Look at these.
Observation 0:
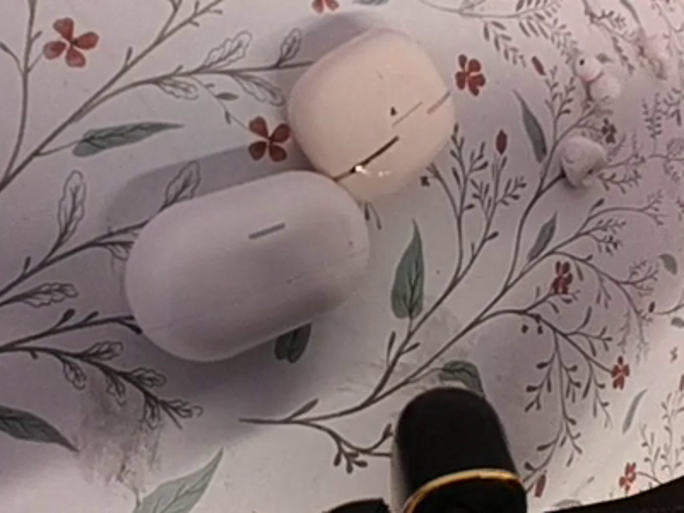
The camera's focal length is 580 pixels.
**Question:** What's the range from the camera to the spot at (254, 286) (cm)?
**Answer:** 13.5

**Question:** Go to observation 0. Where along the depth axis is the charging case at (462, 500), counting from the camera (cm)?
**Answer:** 8.8

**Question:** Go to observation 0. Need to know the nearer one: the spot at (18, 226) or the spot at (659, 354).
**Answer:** spot at (18, 226)

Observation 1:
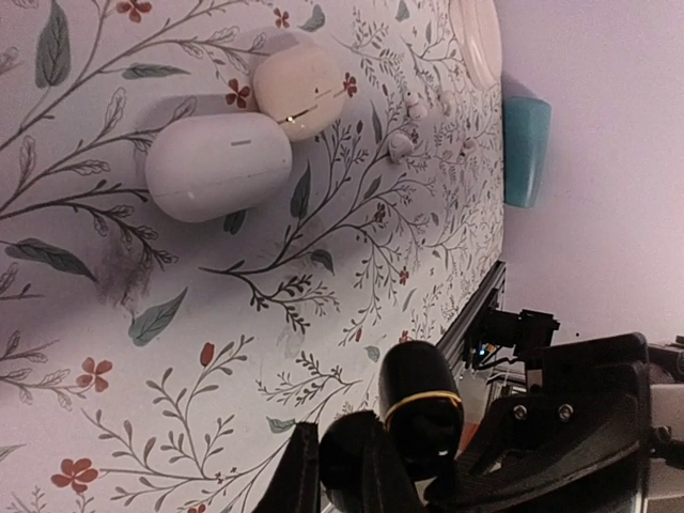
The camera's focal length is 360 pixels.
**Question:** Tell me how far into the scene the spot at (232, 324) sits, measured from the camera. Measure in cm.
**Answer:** 16.6

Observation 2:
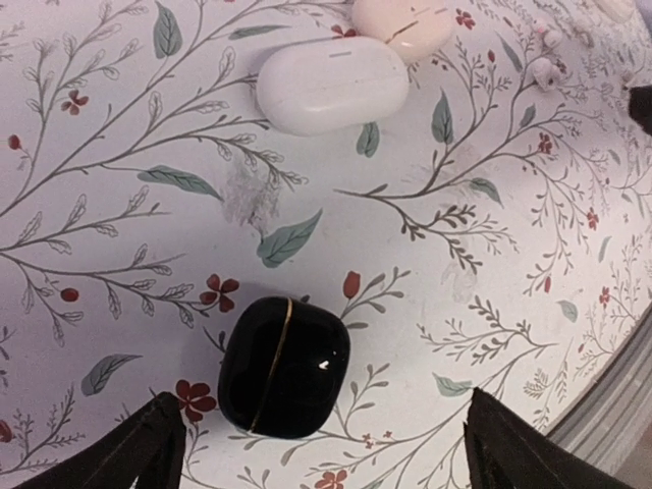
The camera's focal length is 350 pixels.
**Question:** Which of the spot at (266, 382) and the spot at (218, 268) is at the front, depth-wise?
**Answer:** spot at (266, 382)

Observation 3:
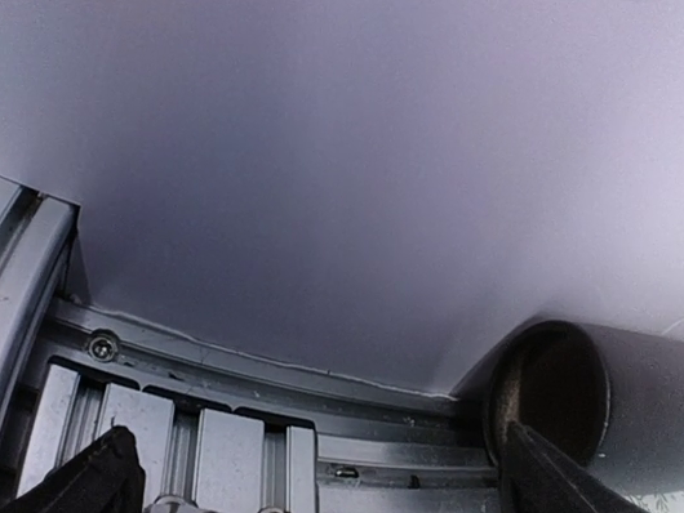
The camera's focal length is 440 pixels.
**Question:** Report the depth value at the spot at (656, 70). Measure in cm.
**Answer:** 10.1

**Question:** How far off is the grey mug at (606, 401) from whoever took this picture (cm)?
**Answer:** 13.1

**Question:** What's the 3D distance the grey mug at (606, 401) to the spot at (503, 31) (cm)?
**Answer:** 12.5

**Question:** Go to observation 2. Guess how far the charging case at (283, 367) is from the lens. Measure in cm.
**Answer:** 11.0

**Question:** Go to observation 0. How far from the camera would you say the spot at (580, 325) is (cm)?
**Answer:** 24.9

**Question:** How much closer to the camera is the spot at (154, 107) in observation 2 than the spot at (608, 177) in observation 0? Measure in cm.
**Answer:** 14.5

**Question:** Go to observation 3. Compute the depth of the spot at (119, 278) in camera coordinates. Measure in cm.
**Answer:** 12.4

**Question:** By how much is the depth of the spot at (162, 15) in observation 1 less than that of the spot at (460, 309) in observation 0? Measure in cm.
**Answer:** 9.3

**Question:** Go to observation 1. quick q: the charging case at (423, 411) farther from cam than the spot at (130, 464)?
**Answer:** nope

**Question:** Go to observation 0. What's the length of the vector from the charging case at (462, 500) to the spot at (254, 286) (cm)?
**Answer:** 7.0

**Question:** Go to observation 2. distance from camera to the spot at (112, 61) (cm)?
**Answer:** 11.9

